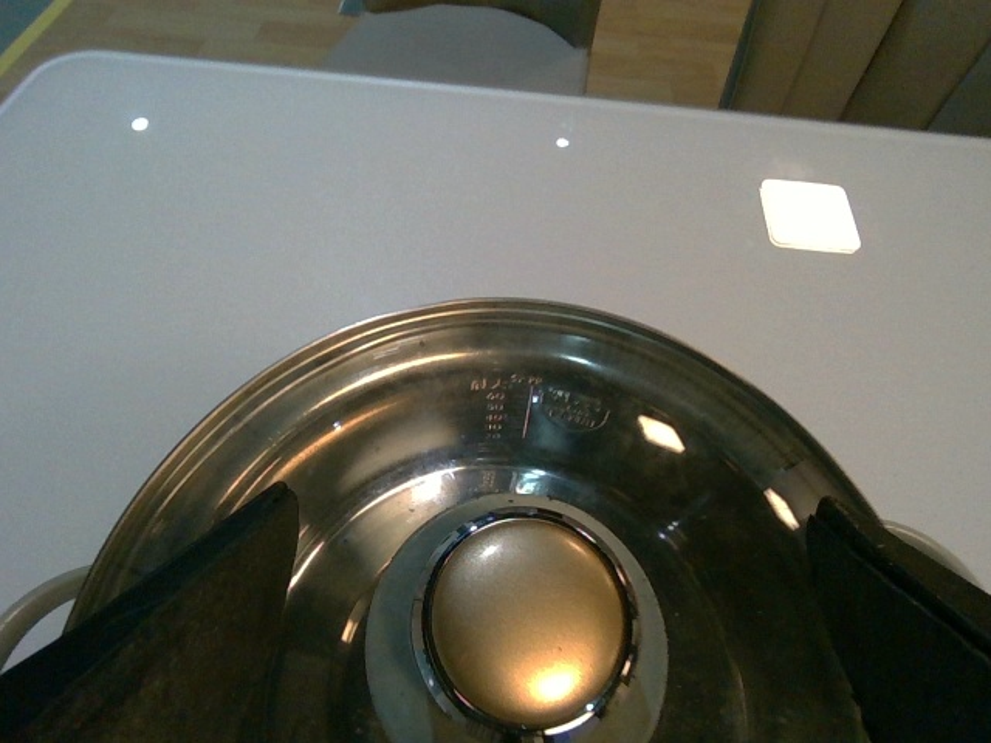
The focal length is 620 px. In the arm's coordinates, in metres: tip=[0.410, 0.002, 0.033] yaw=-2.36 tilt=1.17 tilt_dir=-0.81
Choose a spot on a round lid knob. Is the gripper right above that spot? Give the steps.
Round lid knob: at (527, 619)
Going straight down, the gripper lands at: (536, 547)
Offset right in the image ≈ -0.001 m
Offset up in the image ≈ -0.013 m
Image right, in the arm's axes = (cos(yaw), sin(yaw)) = (cos(-2.36), sin(-2.36)) = (-0.710, -0.704)
Image up, in the arm's axes = (-sin(yaw), cos(yaw)) = (0.704, -0.710)
Move = offset right · image right + offset up · image up = -0.001 · (-0.710, -0.704) + (-0.013) · (0.704, -0.710) = (-0.008, 0.010) m
Goal = tip + move = (0.410, 0.002) + (-0.008, 0.010) = (0.402, 0.012) m
Distance to move = √((-0.008)² + 0.010²) = 0.013 m
Lined up (within 0.02 m)? 0.013 < 0.02, so yes
